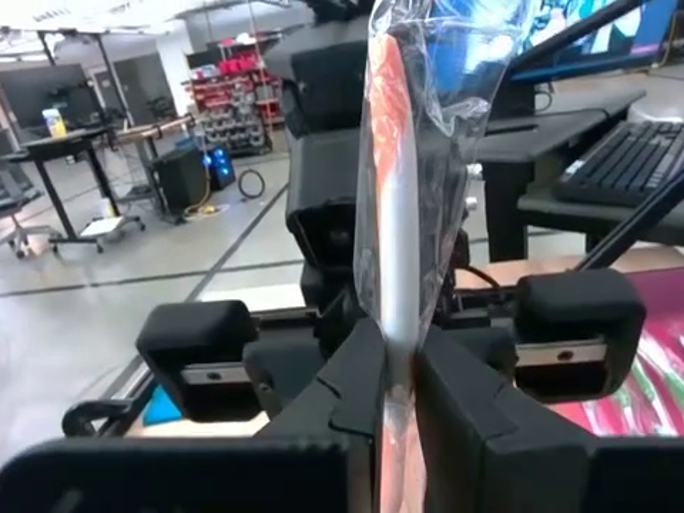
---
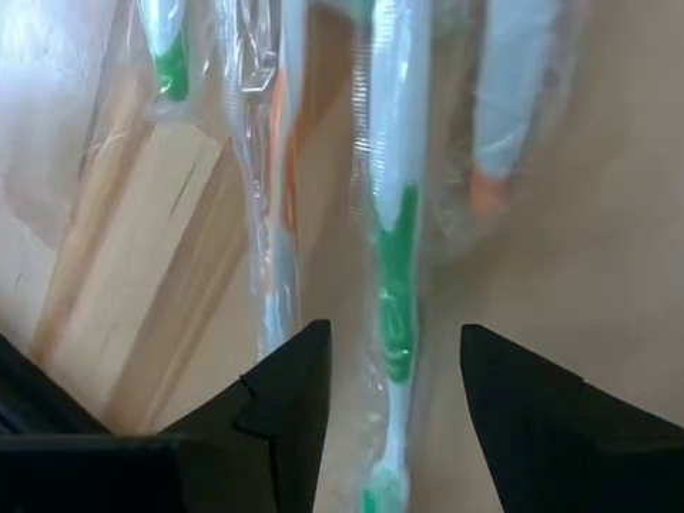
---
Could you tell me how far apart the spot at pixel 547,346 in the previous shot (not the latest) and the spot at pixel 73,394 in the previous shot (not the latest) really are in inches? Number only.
96.4
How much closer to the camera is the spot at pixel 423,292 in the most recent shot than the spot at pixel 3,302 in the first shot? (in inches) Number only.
122.5
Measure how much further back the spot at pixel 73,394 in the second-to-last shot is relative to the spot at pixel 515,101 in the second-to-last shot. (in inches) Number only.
47.0
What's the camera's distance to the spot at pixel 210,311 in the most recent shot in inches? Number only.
6.3
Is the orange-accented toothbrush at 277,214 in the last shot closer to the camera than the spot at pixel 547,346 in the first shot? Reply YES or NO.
YES.
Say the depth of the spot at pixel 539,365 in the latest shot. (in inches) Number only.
3.2
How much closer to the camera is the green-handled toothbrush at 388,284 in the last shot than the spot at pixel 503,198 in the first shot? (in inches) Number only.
28.0
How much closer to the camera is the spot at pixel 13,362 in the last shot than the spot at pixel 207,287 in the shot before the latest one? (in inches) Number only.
106.2
